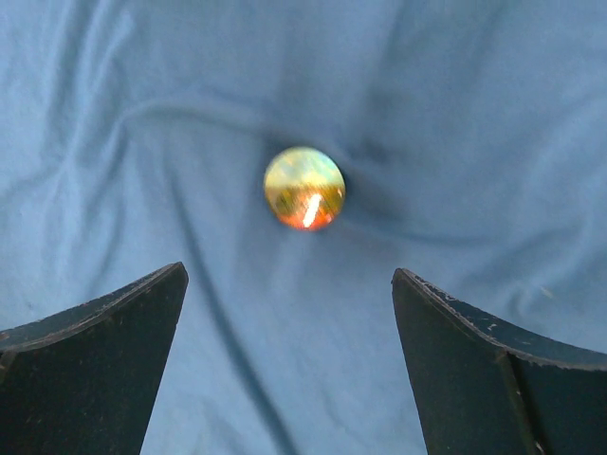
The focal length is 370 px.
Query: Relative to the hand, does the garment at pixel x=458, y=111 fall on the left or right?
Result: right
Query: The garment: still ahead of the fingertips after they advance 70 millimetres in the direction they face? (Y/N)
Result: Y
